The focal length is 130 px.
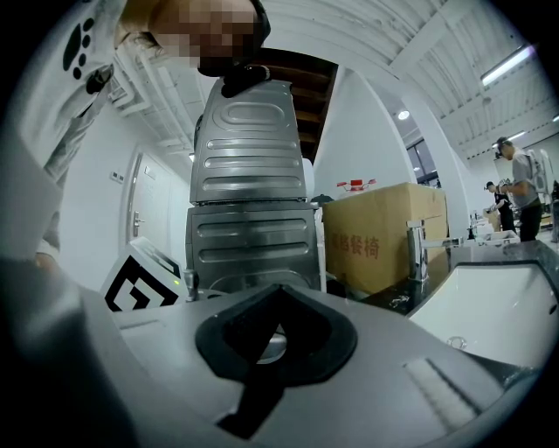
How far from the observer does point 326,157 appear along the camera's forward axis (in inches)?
62.65

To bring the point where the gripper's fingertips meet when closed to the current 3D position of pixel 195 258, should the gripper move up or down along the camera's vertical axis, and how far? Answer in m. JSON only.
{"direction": "down", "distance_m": 0.078}

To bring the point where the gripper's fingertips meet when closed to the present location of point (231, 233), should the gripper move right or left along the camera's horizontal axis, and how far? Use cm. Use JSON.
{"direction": "left", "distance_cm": 17.6}

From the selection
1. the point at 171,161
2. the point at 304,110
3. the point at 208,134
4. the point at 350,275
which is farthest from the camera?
the point at 171,161

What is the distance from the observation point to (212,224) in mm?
451

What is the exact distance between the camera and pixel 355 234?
0.562 m

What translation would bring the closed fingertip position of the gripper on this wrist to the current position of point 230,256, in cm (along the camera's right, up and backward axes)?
(-17.8, -7.1, -34.6)

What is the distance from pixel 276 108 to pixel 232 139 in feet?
0.988

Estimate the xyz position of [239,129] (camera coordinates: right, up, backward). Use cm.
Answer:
(-18.6, 41.8, -50.9)

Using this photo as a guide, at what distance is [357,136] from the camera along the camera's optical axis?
104.4 centimetres

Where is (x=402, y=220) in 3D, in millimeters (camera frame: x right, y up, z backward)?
(403, 9, -348)

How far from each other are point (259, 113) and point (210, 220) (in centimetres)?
56.2

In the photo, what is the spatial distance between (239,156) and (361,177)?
43.70 inches

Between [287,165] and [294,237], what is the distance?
0.989ft

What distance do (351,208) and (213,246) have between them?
609mm

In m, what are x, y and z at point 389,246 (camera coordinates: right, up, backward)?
(0.392, -0.086, -0.397)

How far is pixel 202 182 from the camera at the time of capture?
18.00 inches

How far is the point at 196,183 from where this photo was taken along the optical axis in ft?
1.482

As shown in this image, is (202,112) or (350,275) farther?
(202,112)

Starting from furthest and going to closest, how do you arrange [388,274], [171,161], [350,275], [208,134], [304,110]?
[171,161], [304,110], [350,275], [208,134], [388,274]

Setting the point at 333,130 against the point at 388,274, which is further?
the point at 333,130

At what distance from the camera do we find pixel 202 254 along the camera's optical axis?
43.3 cm

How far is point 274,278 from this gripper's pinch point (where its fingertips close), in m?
0.401

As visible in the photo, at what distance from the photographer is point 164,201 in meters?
1.896

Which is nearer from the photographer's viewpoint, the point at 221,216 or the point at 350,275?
the point at 221,216

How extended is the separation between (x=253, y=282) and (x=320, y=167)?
1771mm

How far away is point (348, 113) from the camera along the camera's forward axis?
1.086 meters
